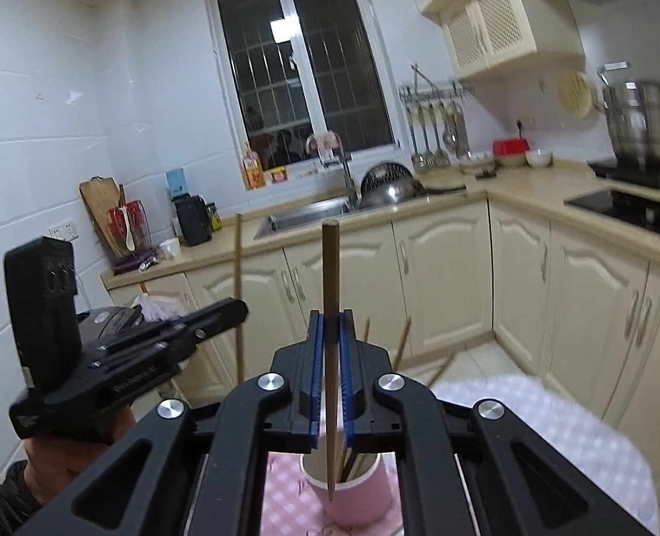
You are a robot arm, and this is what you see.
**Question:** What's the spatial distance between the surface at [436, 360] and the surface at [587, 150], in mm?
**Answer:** 1253mm

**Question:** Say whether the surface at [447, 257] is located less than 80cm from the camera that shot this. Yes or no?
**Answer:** No

